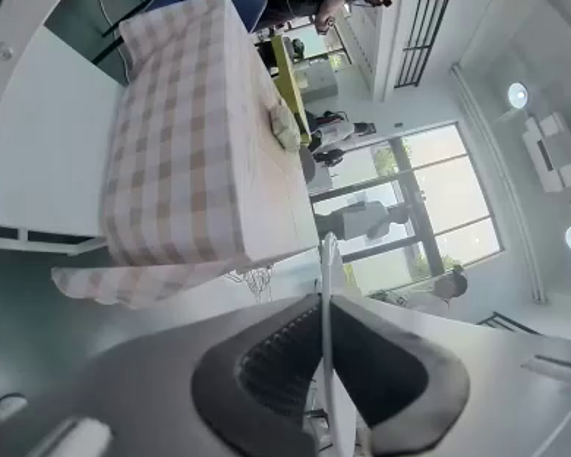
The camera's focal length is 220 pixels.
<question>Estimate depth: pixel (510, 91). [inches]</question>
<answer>93.6 in.</answer>
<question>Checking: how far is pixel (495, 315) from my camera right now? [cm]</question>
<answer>343.9 cm.</answer>
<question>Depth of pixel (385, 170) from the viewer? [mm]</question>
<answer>4531 mm.</answer>
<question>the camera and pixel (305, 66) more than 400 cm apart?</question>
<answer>No.</answer>
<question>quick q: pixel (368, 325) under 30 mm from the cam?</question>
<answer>No.</answer>
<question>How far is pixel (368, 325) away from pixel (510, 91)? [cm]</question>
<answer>545.5 cm.</answer>
